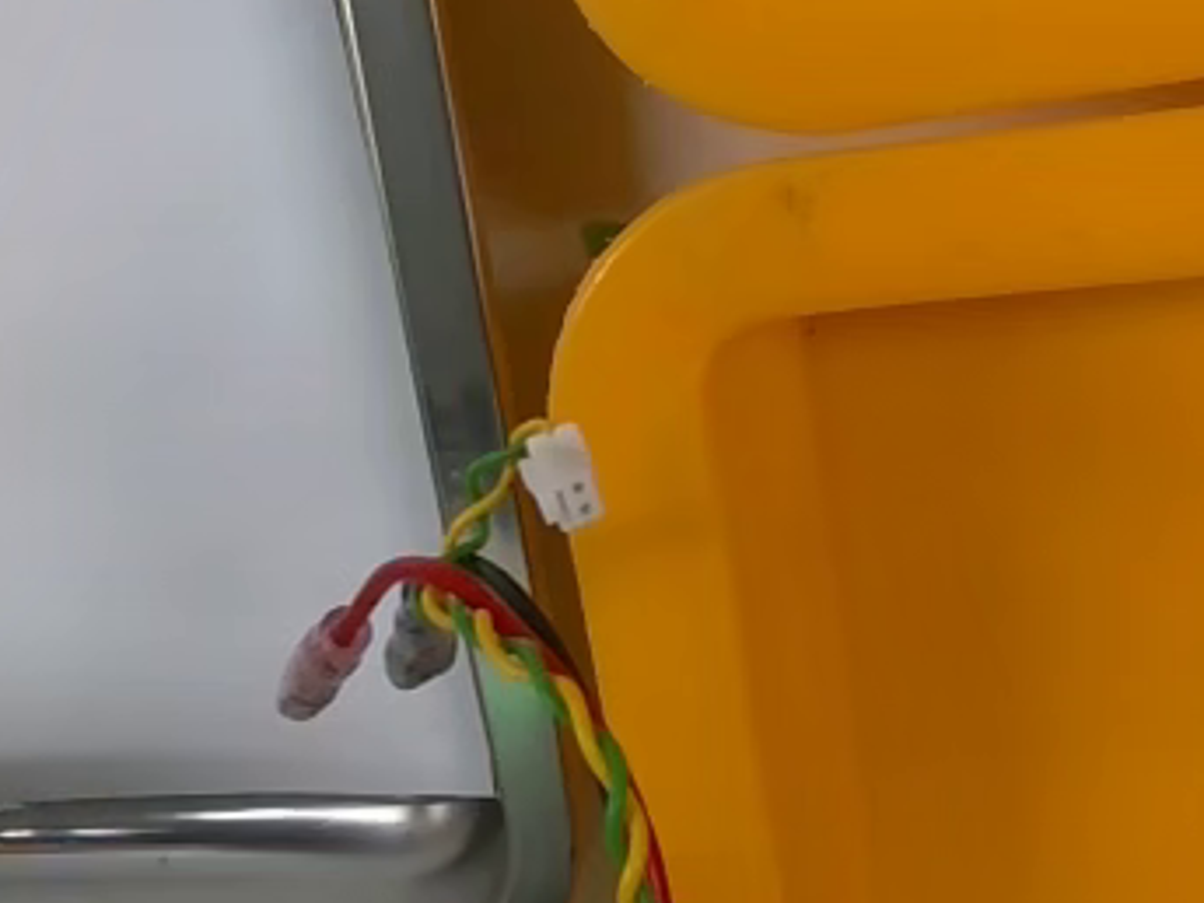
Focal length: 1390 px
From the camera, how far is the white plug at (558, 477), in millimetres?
Around 139 millimetres.
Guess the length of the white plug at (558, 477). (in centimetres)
Around 1.1 centimetres.
